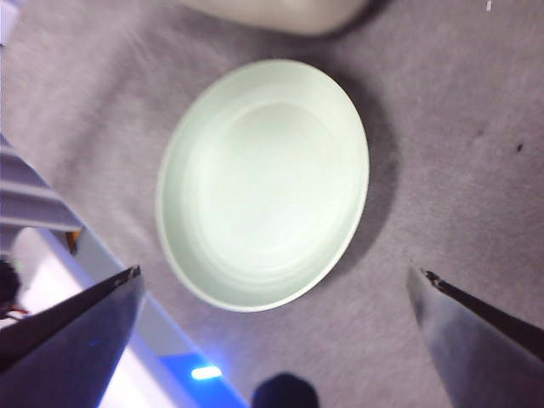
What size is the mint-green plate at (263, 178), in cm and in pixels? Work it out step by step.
Real size: about 19.7 cm
Edge pixels: (229, 308), (295, 61)
Size in pixels = sqrt((295 - 229)^2 + (308 - 61)^2) = 256 px
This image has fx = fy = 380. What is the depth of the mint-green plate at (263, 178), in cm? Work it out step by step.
Depth = focal length * real size / size in pixels = 380 * 19.7 / 256 = 29.2 cm
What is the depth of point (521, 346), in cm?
7.5
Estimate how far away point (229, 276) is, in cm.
31.9
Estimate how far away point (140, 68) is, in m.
0.443
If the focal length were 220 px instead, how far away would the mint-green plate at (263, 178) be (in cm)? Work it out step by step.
Depth = focal length * real size / size in pixels = 220 * 19.7 / 256 = 16.9 cm
